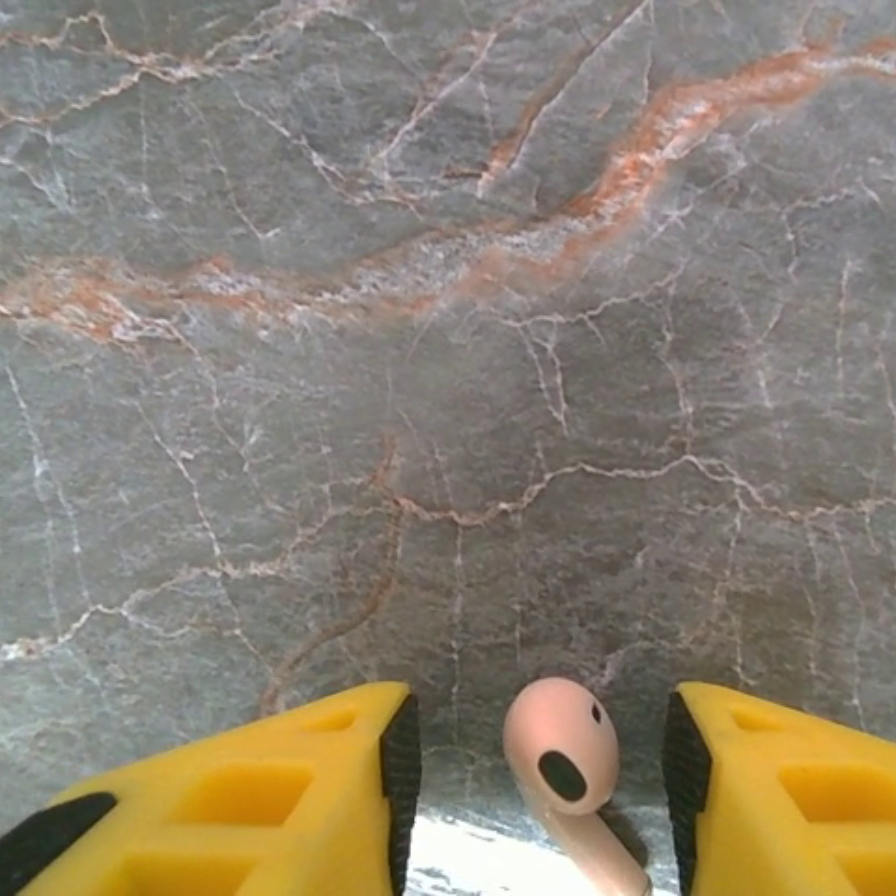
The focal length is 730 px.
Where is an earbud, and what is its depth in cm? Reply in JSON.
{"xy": [560, 736], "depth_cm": 8.1}
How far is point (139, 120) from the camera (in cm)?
9.5
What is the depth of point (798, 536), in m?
0.09
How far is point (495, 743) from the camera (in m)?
0.10
